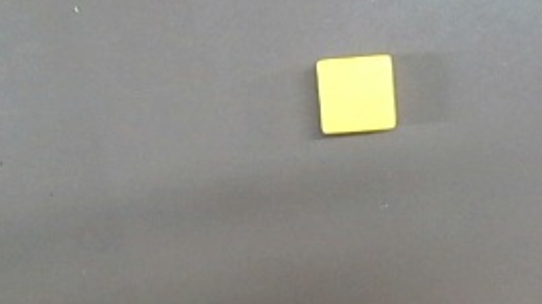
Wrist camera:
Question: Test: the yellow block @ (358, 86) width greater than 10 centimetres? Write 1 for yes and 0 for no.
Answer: 0

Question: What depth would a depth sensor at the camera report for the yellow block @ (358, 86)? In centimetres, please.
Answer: 54.8

